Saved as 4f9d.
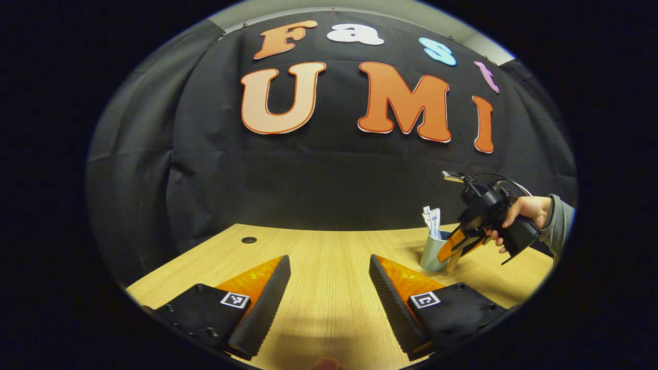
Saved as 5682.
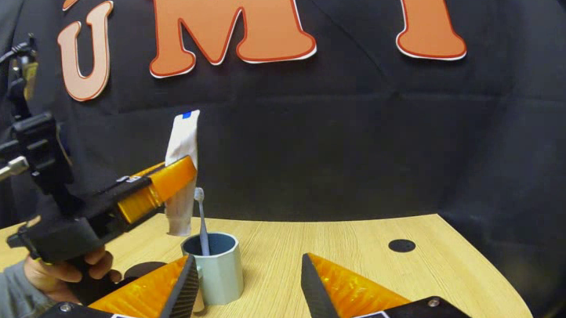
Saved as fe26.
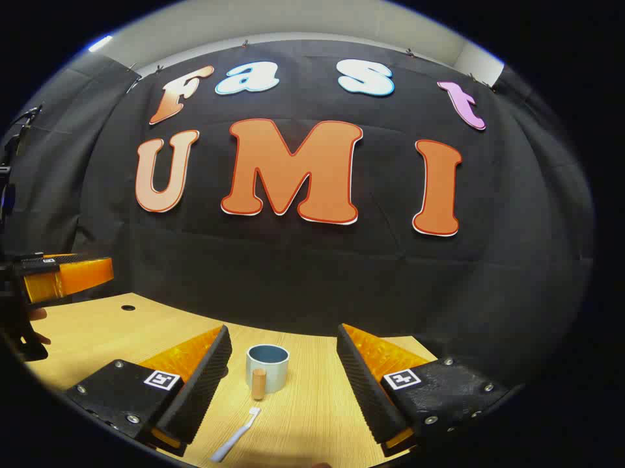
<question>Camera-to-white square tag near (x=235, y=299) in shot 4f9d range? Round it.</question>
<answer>6 cm</answer>
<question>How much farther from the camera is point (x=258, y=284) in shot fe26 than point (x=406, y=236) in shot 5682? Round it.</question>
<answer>13 cm</answer>
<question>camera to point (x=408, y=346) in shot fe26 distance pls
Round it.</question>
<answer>50 cm</answer>
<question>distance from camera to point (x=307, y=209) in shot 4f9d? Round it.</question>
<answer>60 cm</answer>
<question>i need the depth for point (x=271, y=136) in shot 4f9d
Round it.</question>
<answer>52 cm</answer>
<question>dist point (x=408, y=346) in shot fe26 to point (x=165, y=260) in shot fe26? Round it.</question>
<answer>87 cm</answer>
